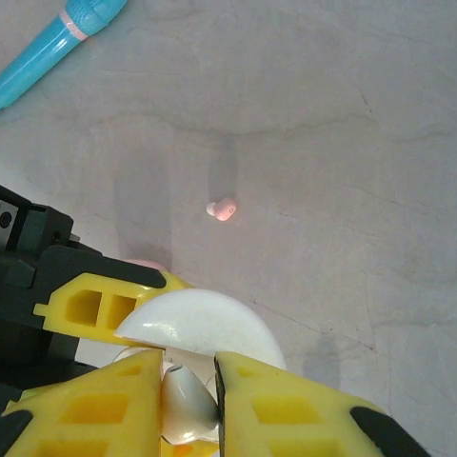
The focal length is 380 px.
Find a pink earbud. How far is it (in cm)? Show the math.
Pixel: (221, 209)
Opposite edges: (209, 214), (235, 206)
Apparent size = sqrt((235 - 209)^2 + (214 - 206)^2) = 27 px
Actual size: about 2.5 cm
Depth = focal length * actual size / apparent size = 380 * 2.5 / 27 = 35.2 cm
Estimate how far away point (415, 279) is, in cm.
28.1
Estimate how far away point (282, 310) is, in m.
0.316
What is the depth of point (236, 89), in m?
0.355
